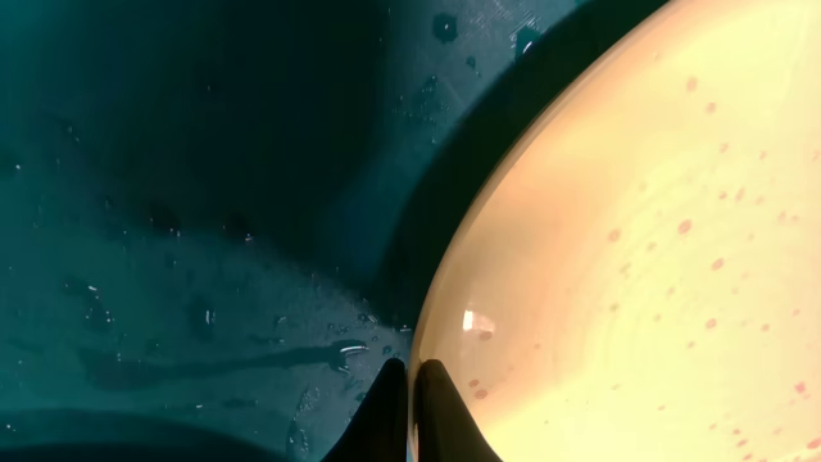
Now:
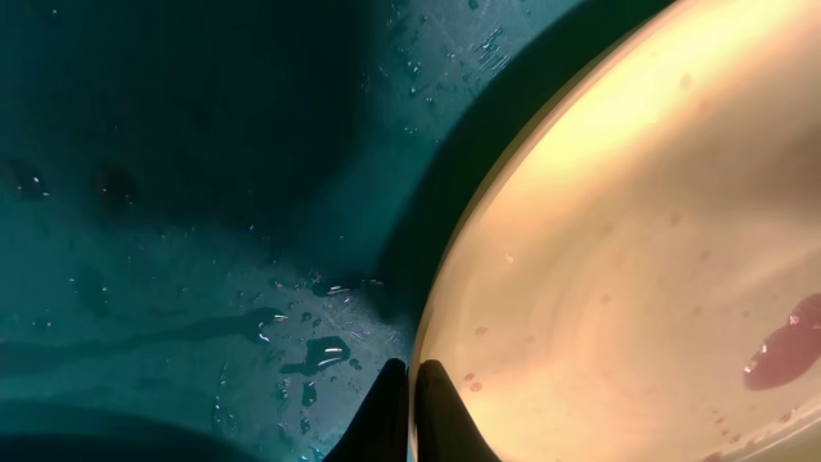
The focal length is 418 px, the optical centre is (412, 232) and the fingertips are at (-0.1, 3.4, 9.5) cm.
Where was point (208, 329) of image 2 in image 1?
[297, 356]
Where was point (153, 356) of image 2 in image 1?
[244, 379]
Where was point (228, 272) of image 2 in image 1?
[323, 306]
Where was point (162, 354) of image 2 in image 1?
[252, 378]
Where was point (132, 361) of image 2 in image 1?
[226, 382]
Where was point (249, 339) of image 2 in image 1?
[332, 368]
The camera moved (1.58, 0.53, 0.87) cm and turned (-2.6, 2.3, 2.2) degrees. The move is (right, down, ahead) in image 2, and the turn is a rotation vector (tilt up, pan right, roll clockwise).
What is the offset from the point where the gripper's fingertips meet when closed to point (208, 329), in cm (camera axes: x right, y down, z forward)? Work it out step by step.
In image 1: (297, 356)
Lens distortion: small
Without the rotation = (297, 356) rotated by (2.6, -2.3, -2.2) degrees = (285, 342)
Parallax in x = 285 - 208 = 77 px
Pixels from centre = 285 - 412 = -127 px
Depth = (focal length * move right - pixels from centre * move ahead) / parallax = (418 * 1.58 - (-127) * 0.87) / 77 = (660.44 - (-110.49)) / 77 = 770.93 / 77 = 10.0 cm
Right of the camera = (x - centre x) * depth / focal length = (208 - 412) * 10.0 / 418 = -4.9 cm
Down from the camera = (y - centre y) * depth / focal length = (329 - 232) * 10.0 / 418 = 2.3 cm
From the fingertips = (right, down, depth) - fingertips = (-4.9, 2.3, 10.0) - (-0.1, 3.4, 9.5) = (-4.8, -1.1, 0.5) cm
Between the fingers? maybe
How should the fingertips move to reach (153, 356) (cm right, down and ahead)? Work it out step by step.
In image 1: (244, 379)
Lens distortion: small
Without the rotation = (244, 379) rotated by (2.6, -2.3, -2.2) degrees = (232, 367)
Parallax in x = 232 - 153 = 79 px
Pixels from centre = 232 - 412 = -180 px
Depth = (focal length * move right - pixels from centre * move ahead) / parallax = (418 * 1.58 - (-180) * 0.87) / 79 = (660.44 - (-156.6)) / 79 = 817.04 / 79 = 10.3 cm
Right of the camera = (x - centre x) * depth / focal length = (153 - 412) * 10.3 / 418 = -6.4 cm
Down from the camera = (y - centre y) * depth / focal length = (356 - 232) * 10.3 / 418 = 3.1 cm
From the fingertips = (right, down, depth) - fingertips = (-6.4, 3.1, 10.3) - (-0.1, 3.4, 9.5) = (-6.3, -0.3, 0.8) cm
Between the fingers? no
